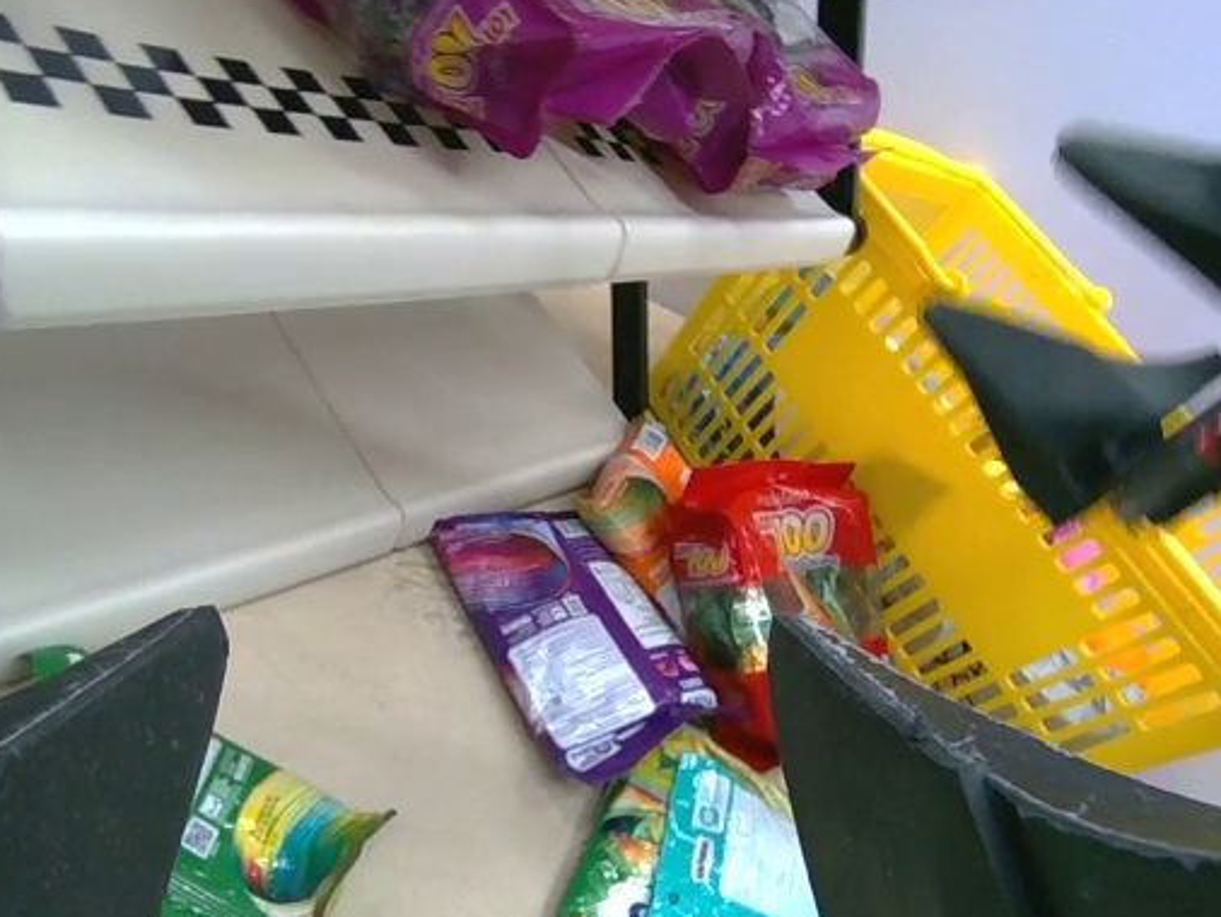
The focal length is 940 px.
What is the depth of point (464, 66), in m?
0.290
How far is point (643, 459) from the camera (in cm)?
60.1
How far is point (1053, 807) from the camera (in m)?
0.074
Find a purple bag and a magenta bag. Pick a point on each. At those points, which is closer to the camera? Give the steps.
Purple bag: at (602, 676), depth ≈ 48.8 cm
Magenta bag: at (520, 10), depth ≈ 27.6 cm
Depths: 27.6 < 48.8
Closer: magenta bag
